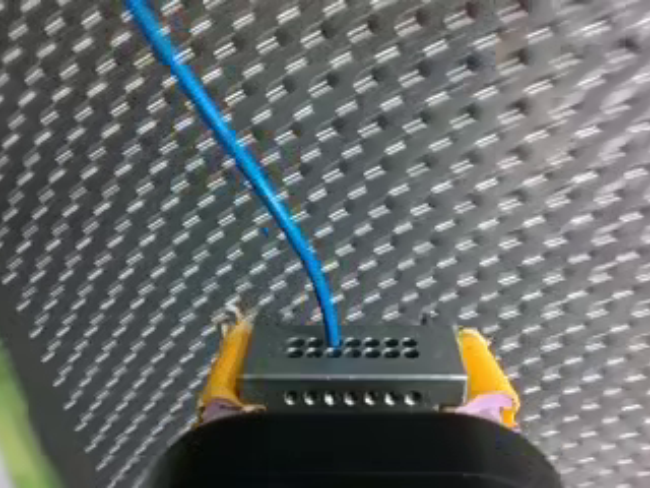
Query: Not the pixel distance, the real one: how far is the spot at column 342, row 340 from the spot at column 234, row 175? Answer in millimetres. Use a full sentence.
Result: The Euclidean distance from the spot at column 342, row 340 to the spot at column 234, row 175 measures 190 mm.
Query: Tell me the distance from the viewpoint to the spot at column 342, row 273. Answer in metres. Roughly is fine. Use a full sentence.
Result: The distance from the camera to the spot at column 342, row 273 is 0.32 m.
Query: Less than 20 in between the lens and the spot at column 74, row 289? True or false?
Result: True
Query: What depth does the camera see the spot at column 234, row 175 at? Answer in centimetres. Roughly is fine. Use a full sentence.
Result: Along the camera's viewing axis, the spot at column 234, row 175 is 31 cm out.
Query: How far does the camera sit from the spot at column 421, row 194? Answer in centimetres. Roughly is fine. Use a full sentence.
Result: The camera sees the spot at column 421, row 194 at a depth of 29 cm.
